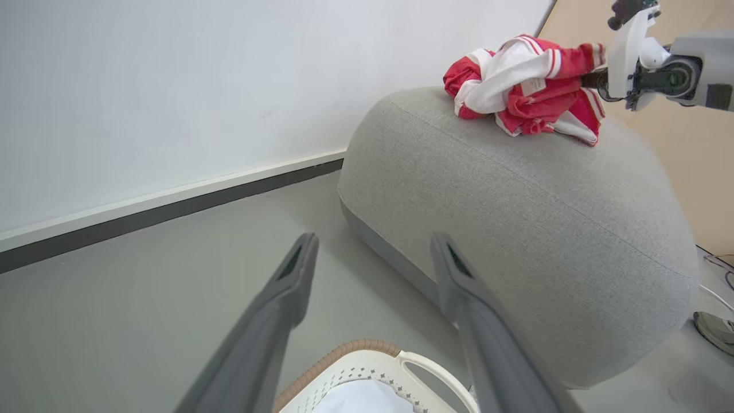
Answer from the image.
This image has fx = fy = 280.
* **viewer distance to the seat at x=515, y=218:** 36.9 cm
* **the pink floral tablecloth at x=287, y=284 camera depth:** not in this picture
